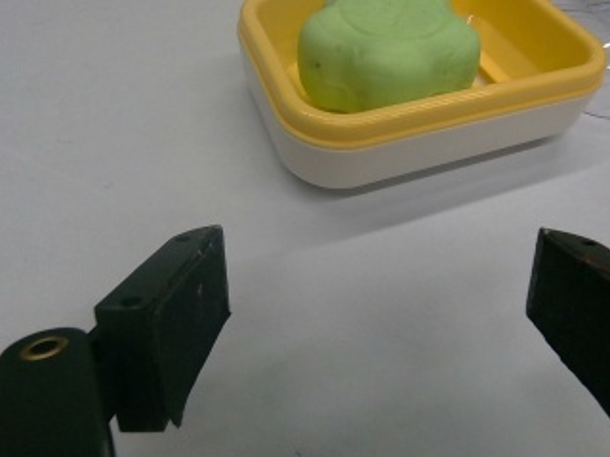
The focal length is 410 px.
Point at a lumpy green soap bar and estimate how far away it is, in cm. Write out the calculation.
Position in the image: (389, 52)
Opposite edges: (298, 56), (479, 56)
Span in pixels = 479 − 298 = 181 px
True span ≈ 6.3 cm
Depth = focal length × true span / span in pixels = 410 × 6.3 / 181 = 14.3 cm
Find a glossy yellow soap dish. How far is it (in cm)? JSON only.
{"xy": [344, 151], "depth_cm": 12.9}
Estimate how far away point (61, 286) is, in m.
0.128
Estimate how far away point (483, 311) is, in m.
0.131
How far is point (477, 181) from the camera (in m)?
0.163
